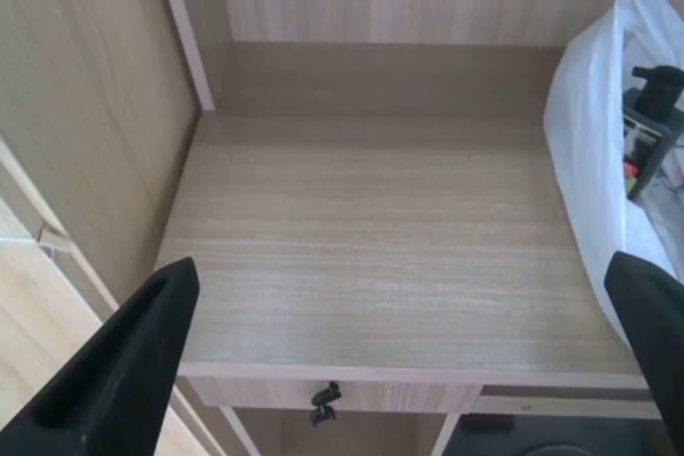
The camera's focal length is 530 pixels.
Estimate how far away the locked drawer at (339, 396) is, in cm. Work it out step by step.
Physical size ≈ 28.0 cm
Opposite edges: (198, 393), (475, 400)
Apparent size = √((475 - 198)² + (400 - 393)²) = 277 px
Depth = focal length · physical size / apparent size = 530 · 28.0 / 277 = 53.6 cm
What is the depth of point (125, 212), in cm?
47.2
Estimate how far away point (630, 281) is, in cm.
12.0
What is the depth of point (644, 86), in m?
0.451
